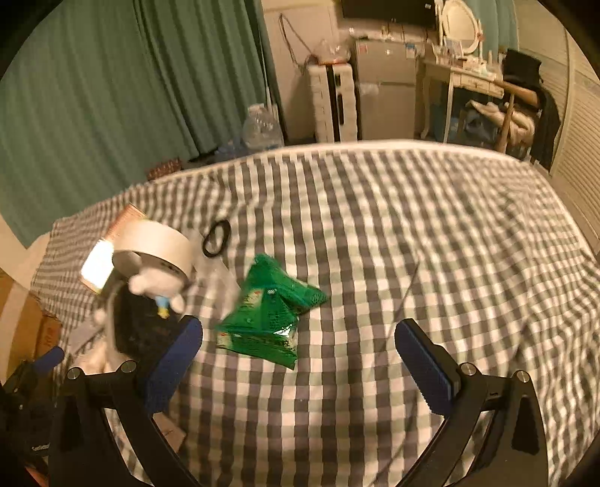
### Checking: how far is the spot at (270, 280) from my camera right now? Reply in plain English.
Seen from the camera, the spot at (270, 280) lies at a depth of 16.3 centimetres.

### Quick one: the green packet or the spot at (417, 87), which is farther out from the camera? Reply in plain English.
Comparing how far the spot at (417, 87) and the green packet are from the camera, the farther is the spot at (417, 87).

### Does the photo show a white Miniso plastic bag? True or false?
false

